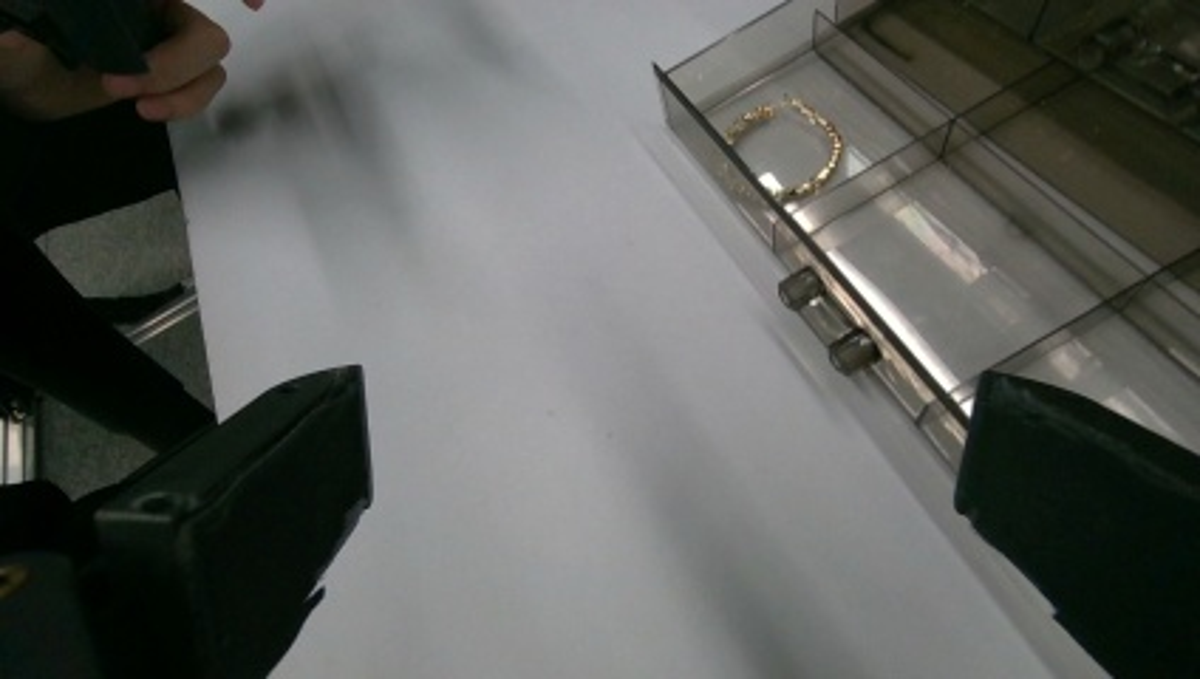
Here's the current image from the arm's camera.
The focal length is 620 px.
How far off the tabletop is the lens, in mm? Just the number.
184
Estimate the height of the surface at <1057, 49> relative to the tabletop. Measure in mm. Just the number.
41
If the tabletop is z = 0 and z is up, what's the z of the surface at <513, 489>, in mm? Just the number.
0
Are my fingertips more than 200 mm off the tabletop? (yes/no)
No
